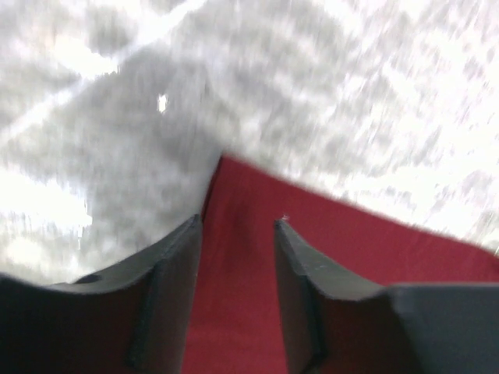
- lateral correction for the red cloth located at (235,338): left by 4 millimeters
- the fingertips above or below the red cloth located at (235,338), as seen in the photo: above
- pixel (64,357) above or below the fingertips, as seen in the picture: below
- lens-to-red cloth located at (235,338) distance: 222 millimeters
